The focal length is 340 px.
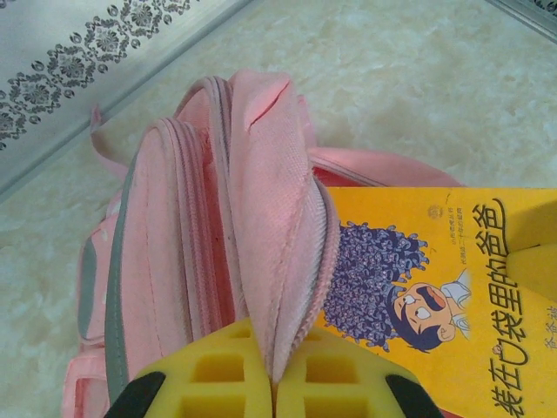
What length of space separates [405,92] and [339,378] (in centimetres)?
45.7

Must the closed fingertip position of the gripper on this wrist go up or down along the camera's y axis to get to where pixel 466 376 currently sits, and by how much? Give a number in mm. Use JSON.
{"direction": "down", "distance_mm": 66}

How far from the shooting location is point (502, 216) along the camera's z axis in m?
0.20

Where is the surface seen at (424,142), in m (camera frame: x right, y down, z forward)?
(0.191, -0.088, 0.429)

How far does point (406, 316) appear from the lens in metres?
0.23

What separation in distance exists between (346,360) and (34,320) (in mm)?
498

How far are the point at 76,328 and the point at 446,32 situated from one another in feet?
2.07

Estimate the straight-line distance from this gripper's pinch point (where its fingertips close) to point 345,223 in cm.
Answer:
17.6

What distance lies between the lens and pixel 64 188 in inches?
19.24

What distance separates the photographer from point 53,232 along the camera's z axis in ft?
1.54

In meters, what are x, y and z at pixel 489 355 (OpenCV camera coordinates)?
(0.128, 0.085, 0.200)

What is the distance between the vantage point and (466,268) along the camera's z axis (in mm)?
209

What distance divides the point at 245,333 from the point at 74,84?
0.52 m

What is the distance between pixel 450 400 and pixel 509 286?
0.08m

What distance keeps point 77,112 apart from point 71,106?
0.01m

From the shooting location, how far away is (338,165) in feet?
1.07

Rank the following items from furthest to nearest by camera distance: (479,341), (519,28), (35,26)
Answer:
(519,28) → (35,26) → (479,341)

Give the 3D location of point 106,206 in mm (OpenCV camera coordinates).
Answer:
(-228, -7, 469)

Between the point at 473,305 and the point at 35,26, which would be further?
the point at 35,26

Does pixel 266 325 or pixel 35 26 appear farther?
pixel 35 26

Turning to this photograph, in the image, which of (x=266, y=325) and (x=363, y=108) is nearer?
(x=266, y=325)

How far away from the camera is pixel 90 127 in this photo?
51.9 cm

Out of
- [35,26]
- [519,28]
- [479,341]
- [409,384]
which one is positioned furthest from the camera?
[519,28]

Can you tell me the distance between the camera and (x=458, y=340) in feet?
0.69

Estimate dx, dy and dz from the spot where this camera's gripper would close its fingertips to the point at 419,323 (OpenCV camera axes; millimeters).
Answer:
(96, 39, 131)

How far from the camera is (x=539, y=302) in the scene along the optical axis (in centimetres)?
18.7

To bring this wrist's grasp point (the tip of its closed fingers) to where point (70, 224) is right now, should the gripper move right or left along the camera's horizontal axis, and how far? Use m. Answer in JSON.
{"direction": "left", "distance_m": 0.280}
